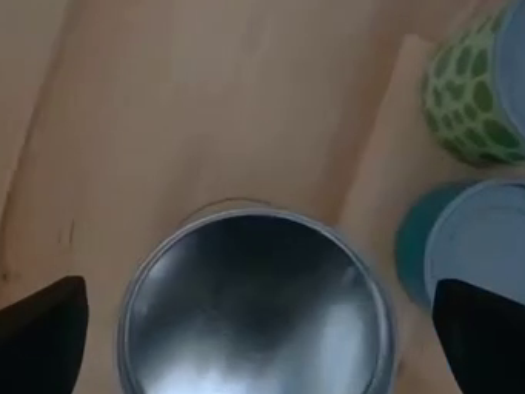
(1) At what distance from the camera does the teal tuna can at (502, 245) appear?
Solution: Roughly 19.2 centimetres.
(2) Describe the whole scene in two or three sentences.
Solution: A large round object with a shiny silver top sits on a light wooden surface, between two black gripper fingers at the bottom edges. On the right are two smaller round containers with pale bluish-grey tops, one with teal sides and the other with patterned green sides. Both are partly cut off by the edge of the photo.
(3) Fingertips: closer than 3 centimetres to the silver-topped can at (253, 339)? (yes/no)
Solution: Yes.
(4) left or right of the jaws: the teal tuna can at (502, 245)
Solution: Right.
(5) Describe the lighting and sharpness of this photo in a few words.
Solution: Dim lighting, slightly blurry.
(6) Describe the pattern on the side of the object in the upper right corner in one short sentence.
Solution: It has darker green, rounded patches on a light green background.
